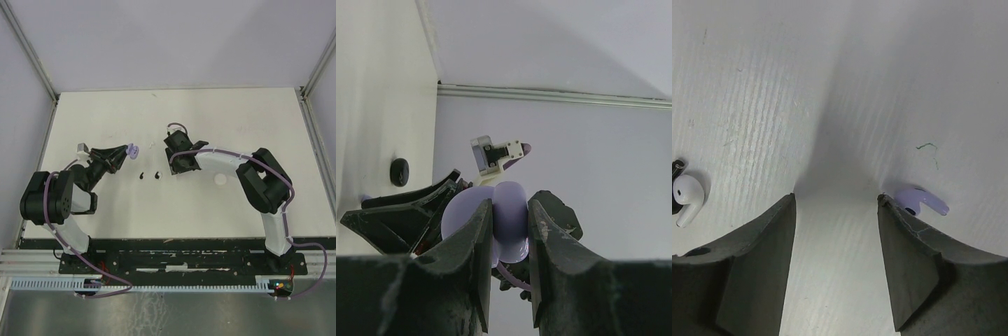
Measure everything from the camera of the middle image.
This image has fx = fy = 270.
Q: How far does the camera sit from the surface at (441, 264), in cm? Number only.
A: 6.7
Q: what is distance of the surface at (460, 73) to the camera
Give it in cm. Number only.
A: 87.8
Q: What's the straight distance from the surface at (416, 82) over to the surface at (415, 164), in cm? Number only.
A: 18.3
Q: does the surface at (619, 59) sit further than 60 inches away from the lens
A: No
